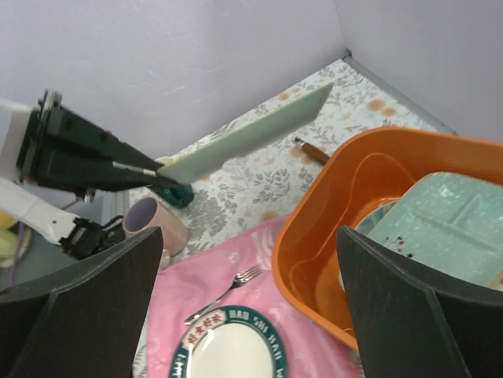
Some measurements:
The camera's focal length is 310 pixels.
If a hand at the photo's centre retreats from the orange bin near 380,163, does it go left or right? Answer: left
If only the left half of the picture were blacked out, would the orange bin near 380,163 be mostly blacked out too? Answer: no
